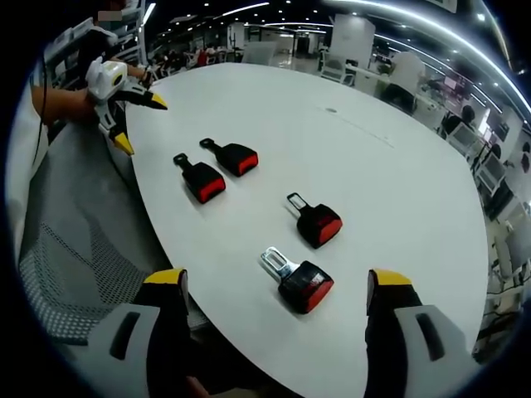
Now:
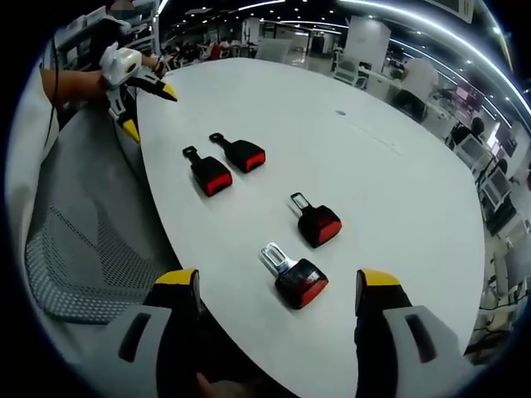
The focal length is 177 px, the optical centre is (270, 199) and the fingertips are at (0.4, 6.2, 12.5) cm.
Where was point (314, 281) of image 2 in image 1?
[318, 283]
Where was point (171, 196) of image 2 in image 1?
[164, 205]
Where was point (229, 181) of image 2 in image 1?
[222, 186]
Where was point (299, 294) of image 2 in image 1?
[304, 297]
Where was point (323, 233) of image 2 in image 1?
[323, 233]
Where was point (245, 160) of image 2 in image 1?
[237, 163]
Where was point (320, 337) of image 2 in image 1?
[330, 340]
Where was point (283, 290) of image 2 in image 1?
[287, 295]
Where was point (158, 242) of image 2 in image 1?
[154, 253]
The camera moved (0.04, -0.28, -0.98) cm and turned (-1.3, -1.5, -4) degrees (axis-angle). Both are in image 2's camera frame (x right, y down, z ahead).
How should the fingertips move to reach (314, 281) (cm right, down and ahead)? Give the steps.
Match in image 1: (318, 283)
Lens distortion: too large to triangulate
Depth ≈ 18.8 cm
Right of the camera ≈ 5.1 cm
Down from the camera ≈ 9.7 cm
From the fingertips = (right, down, depth) − fingertips = (5.1, 9.7, 18.8) − (0.4, 6.2, 12.5) = (4.7, 3.5, 6.3) cm
Between the fingers? no
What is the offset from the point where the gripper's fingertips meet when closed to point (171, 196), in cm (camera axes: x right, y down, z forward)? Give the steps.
Match in image 1: (164, 205)
Lens distortion: too large to triangulate
Depth ≈ 28.1 cm
Right of the camera ≈ -17.8 cm
Down from the camera ≈ -0.6 cm
From the fingertips = (right, down, depth) − fingertips = (-17.8, -0.6, 28.1) − (0.4, 6.2, 12.5) = (-18.2, -6.8, 15.6) cm
Between the fingers? no
